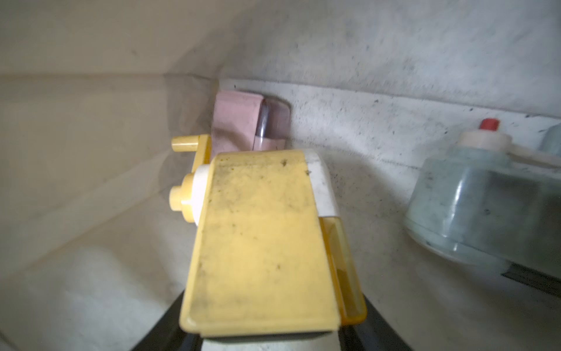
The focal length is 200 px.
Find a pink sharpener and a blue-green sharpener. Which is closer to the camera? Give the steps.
Pink sharpener: at (237, 121), depth ~ 18.5 cm
Blue-green sharpener: at (470, 213), depth ~ 12.9 cm
Compare the depths: 12.9 < 18.5
Answer: blue-green sharpener
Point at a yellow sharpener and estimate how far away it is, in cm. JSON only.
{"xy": [258, 237], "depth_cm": 7.3}
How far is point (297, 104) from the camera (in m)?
0.20
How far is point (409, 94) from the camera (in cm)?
16.7
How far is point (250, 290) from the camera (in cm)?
6.3
